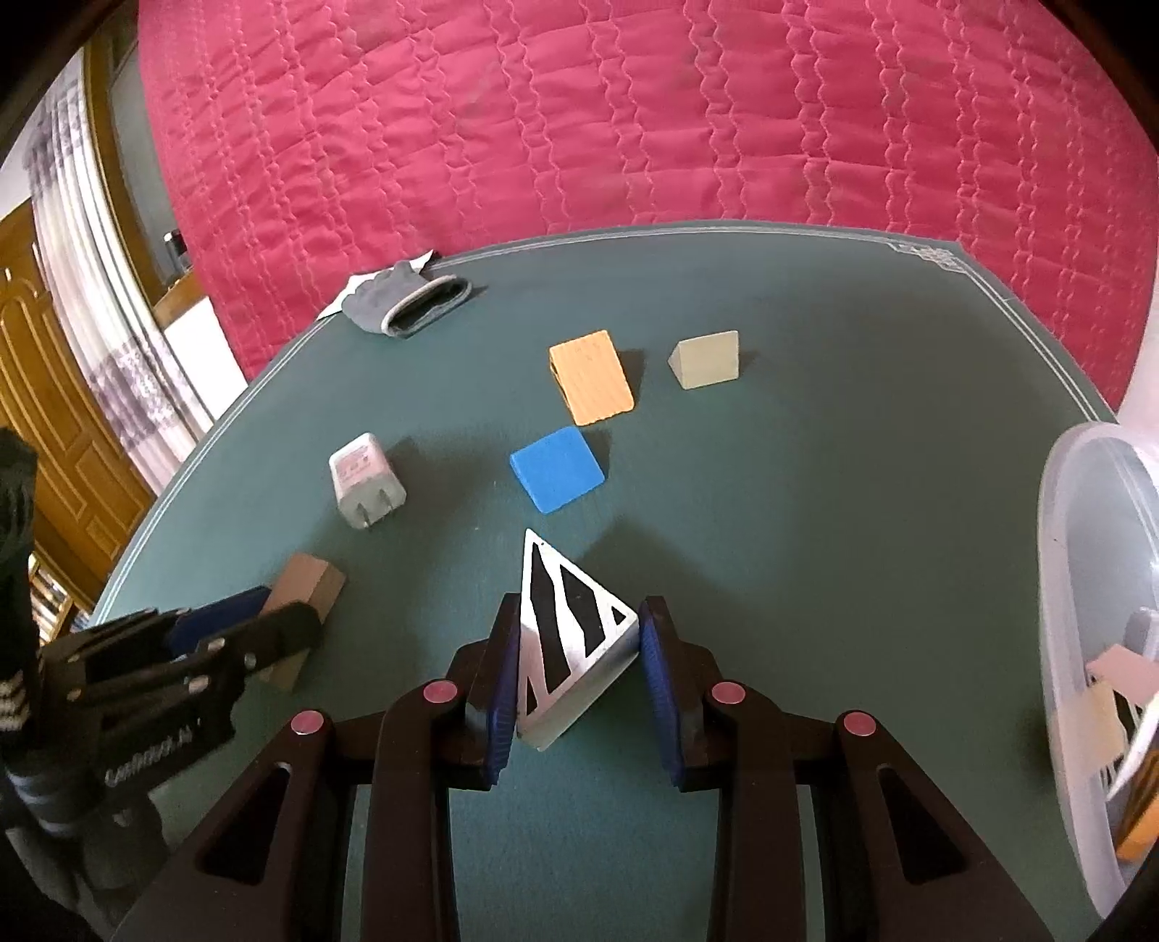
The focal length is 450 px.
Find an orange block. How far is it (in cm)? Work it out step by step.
Position in the image: (585, 364)
Endpoints: (575, 338), (604, 418)
Apparent size = sqrt((604 - 575)^2 + (418 - 338)^2) = 85 px
Real size: about 4.1 cm
Depth = focal length * real size / apparent size = 450 * 4.1 / 85 = 21.7 cm
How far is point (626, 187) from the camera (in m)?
0.40
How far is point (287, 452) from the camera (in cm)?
26.2
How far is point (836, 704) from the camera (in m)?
0.10
